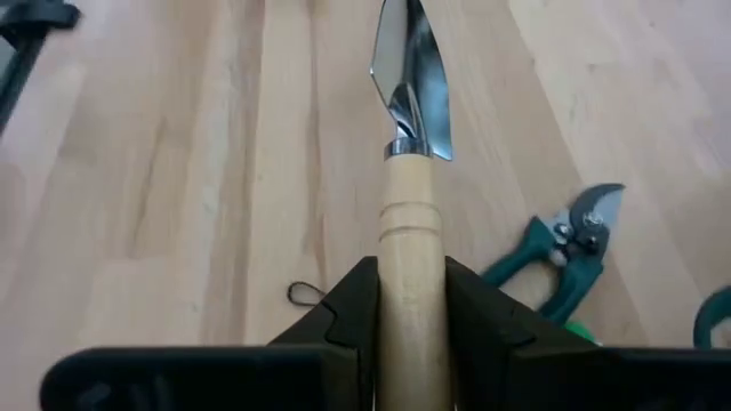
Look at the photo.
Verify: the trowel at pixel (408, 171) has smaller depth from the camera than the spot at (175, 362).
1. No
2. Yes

1

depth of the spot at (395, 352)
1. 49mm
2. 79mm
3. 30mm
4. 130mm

2

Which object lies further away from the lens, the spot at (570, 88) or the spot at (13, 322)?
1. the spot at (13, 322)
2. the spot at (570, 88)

2

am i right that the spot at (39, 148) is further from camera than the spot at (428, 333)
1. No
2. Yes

2

